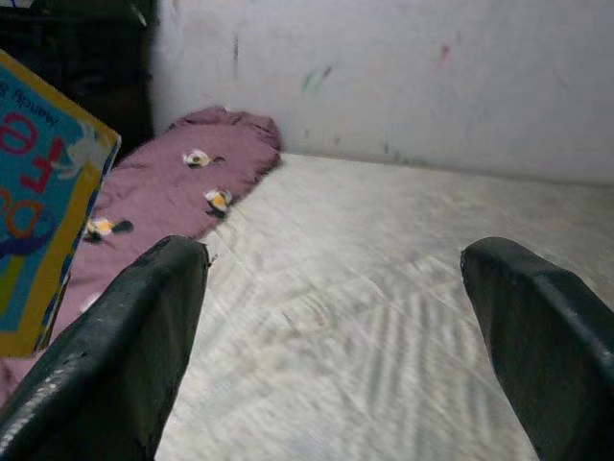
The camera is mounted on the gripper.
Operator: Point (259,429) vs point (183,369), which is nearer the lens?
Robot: point (183,369)
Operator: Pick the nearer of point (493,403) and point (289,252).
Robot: point (493,403)
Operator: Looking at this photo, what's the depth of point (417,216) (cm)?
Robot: 105.9 cm
